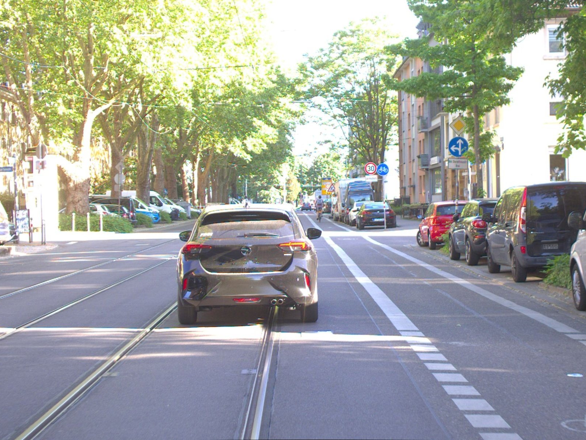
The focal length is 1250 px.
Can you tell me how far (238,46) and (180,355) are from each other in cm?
5439

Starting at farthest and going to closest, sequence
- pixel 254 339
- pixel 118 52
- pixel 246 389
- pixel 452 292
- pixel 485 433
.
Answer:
pixel 118 52, pixel 452 292, pixel 254 339, pixel 246 389, pixel 485 433

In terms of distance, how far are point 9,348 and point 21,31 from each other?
2257 inches

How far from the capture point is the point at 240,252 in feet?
47.0

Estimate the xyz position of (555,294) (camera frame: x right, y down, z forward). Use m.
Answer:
(4.23, 1.18, 20.12)

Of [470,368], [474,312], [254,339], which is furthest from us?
[474,312]

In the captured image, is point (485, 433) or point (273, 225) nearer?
point (485, 433)

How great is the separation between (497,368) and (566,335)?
9.94 feet

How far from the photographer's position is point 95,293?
20.6 metres

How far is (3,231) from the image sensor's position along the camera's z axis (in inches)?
1631

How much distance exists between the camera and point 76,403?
9.45m

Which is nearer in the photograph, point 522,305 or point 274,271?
point 274,271

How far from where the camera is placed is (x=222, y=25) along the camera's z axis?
60.0 metres

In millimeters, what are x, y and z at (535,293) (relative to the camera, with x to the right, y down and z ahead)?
(4013, 1203, 20727)

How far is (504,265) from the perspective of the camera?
84.8 ft

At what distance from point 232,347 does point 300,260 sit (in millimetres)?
2039

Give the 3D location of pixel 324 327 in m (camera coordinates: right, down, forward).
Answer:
(0.37, 1.25, 14.67)

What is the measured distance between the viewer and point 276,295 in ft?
46.7

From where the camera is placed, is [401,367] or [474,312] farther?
[474,312]

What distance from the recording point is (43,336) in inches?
555

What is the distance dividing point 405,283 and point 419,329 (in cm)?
797

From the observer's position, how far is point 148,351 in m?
12.6

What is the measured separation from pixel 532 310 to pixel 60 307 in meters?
6.72
